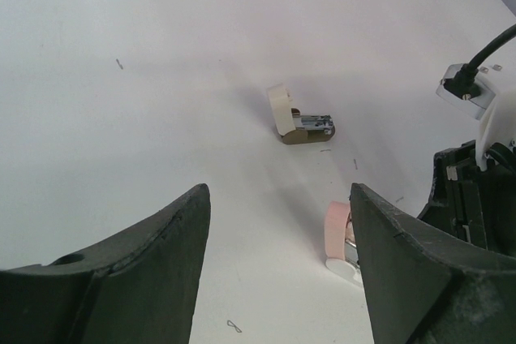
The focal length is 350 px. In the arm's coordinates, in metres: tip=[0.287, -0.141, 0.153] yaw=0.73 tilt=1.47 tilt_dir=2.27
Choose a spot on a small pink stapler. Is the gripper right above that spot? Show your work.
Small pink stapler: at (341, 244)
Where the gripper would land: (219, 275)
Offset right in the image ≈ 0.085 m
Offset up in the image ≈ 0.021 m
Image right, in the arm's axes = (cos(yaw), sin(yaw)) = (cos(0.73), sin(0.73)) = (0.745, 0.667)
Image up, in the arm's axes = (-sin(yaw), cos(yaw)) = (-0.667, 0.745)
Move = offset right × image right + offset up × image up = 0.085 × (0.745, 0.667) + 0.021 × (-0.667, 0.745) = (0.049, 0.072) m
Target = tip + move = (0.287, -0.141) + (0.049, 0.072) = (0.336, -0.069) m
Distance to move = √(0.049² + 0.072²) = 0.087 m
Lined up (within 0.02 m)? 0.087 ≥ 0.02, so no
